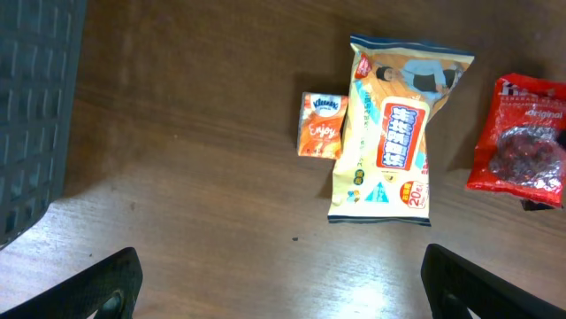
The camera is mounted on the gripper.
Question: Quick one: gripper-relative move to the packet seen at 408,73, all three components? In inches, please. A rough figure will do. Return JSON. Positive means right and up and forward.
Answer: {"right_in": 6, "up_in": 1, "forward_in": 11}

